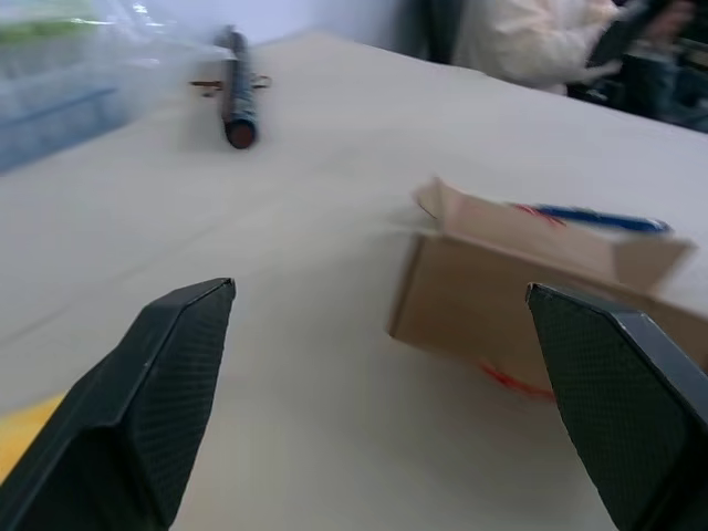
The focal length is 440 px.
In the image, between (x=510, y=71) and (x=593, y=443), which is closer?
(x=593, y=443)

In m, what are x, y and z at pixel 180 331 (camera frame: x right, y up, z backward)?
(-0.028, -0.010, -0.071)

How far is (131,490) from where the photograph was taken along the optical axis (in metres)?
0.061

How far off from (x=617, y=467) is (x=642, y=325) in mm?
23

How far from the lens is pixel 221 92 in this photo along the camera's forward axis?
0.561 metres

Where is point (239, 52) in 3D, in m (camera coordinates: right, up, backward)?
(-0.150, 0.283, -0.570)

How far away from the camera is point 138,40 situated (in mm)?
475

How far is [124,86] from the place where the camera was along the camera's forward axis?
1.569 feet

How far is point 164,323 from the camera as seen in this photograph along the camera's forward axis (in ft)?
0.231

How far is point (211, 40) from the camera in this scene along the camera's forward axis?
605mm

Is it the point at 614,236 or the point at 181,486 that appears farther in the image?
the point at 614,236

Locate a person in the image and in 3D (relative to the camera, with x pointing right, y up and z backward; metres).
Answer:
(532, 39), at (0.381, 0.489, -0.925)

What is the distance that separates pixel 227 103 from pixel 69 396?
1.605 feet

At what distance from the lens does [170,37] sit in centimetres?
54.0

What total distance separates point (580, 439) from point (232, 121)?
46.3 centimetres

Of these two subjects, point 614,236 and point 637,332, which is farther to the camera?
point 614,236

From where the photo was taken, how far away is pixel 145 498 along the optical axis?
0.203 ft

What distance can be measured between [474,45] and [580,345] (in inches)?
38.79
